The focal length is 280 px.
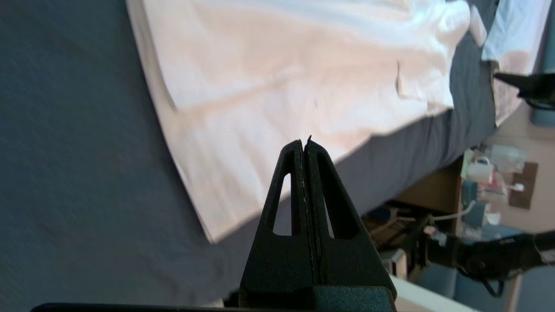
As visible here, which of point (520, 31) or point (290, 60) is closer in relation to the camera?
point (290, 60)

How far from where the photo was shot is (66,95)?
0.492 ft

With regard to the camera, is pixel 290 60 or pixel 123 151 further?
pixel 290 60

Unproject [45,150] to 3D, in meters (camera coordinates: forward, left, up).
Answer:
(0.148, 0.121, 0.006)

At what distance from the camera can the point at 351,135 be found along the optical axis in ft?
1.161

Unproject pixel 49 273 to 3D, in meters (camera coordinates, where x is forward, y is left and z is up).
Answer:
(0.158, 0.127, -0.063)

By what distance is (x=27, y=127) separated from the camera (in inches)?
5.48

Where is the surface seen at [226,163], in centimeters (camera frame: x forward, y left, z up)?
(22.6, 4.0, -0.2)

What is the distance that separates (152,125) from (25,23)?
0.261ft

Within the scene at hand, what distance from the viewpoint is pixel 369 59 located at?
0.372 m

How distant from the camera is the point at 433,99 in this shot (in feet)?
1.687

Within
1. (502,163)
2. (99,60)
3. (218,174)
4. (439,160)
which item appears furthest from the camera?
(502,163)

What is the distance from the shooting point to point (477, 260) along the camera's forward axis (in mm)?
649

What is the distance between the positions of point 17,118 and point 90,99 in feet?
0.112

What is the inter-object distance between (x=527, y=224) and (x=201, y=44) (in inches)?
71.30

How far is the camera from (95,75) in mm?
160

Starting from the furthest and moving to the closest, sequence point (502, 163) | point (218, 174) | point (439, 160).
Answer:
1. point (502, 163)
2. point (439, 160)
3. point (218, 174)

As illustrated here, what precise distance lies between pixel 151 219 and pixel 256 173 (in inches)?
3.57

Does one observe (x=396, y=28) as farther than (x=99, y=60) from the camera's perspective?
Yes

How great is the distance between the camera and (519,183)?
54.04 inches

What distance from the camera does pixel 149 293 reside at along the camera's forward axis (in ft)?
0.695

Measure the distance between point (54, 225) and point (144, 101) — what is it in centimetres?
8.8

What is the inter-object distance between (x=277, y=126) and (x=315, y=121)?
6.3cm
